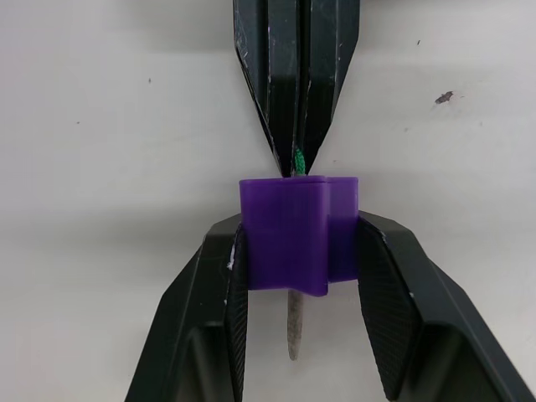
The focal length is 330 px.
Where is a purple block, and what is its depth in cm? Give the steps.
Pixel: (298, 219)
Endpoints: (298, 177), (298, 290)
Apparent size = 290 - 177 = 113 px
Physical size ≈ 2.9 cm
Depth = focal length × physical size / apparent size = 330 × 2.9 / 113 = 8.5 cm
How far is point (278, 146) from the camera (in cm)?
9.3
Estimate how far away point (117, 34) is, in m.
0.102
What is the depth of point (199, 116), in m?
0.104
